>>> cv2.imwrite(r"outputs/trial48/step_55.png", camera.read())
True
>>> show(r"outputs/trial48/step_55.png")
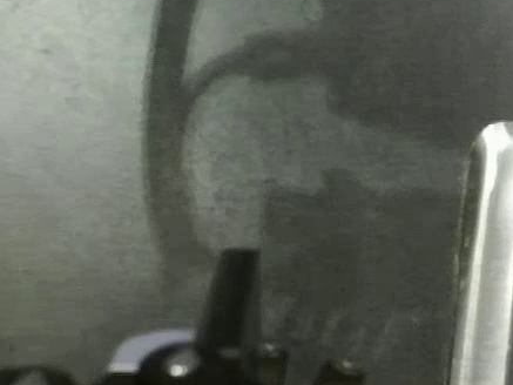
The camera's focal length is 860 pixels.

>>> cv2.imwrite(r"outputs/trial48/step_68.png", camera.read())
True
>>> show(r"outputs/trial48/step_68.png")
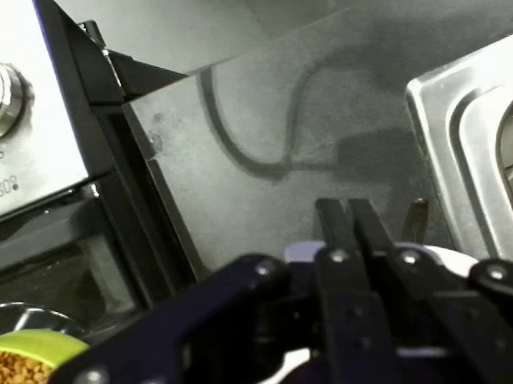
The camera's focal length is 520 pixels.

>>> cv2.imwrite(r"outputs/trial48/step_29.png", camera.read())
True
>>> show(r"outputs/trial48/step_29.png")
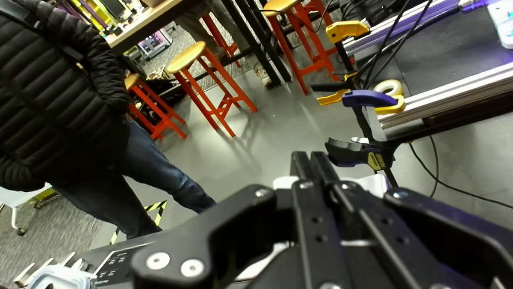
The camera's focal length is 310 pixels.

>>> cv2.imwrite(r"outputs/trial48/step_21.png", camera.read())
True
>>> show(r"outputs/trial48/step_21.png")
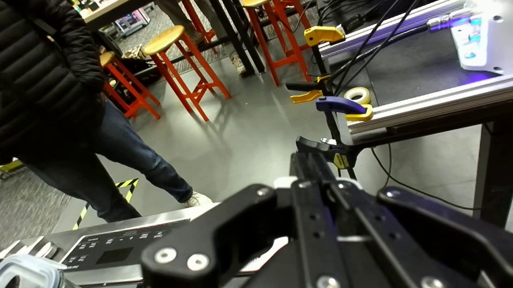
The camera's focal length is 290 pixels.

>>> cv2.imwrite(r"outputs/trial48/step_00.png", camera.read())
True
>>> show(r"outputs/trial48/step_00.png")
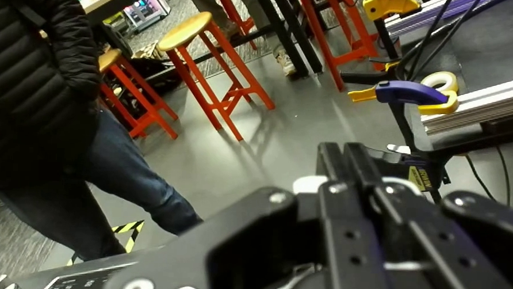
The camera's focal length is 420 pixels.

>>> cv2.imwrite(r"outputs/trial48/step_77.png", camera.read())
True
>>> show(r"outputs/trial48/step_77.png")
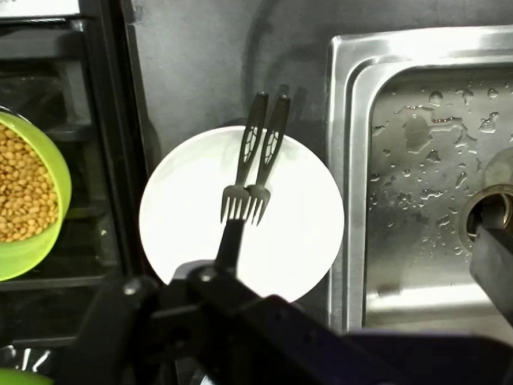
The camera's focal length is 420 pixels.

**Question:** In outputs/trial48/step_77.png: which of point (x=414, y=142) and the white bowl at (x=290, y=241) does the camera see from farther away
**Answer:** Point (x=414, y=142)

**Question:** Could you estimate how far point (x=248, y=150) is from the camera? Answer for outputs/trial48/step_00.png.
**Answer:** 246.1 cm

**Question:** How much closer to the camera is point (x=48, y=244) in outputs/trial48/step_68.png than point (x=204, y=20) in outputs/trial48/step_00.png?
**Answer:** 200.6 cm

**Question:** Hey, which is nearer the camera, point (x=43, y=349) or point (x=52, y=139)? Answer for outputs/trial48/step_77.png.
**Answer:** Point (x=52, y=139)

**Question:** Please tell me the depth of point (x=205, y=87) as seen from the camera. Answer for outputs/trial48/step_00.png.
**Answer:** 240.0 cm

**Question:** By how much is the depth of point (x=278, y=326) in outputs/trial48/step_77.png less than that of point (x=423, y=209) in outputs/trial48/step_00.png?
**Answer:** 2.8 cm

